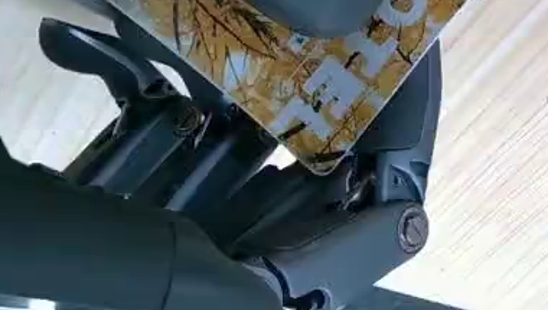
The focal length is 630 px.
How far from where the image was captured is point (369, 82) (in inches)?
4.73

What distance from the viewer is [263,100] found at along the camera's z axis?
12.5cm

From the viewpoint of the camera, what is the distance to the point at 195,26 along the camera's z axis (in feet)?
0.403

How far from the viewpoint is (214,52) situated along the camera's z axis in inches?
4.87

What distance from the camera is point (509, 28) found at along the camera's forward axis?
211 millimetres

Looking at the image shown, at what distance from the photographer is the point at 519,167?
26.3cm

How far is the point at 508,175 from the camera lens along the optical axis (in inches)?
10.52

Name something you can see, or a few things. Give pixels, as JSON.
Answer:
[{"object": "card", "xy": [305, 46]}]

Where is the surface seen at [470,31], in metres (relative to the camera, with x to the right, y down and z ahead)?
(0.070, -0.044, 0.212)

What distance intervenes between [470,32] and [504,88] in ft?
0.107

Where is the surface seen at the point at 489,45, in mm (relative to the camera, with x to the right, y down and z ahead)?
(79, -40, 217)

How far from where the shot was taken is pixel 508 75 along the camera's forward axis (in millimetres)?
227
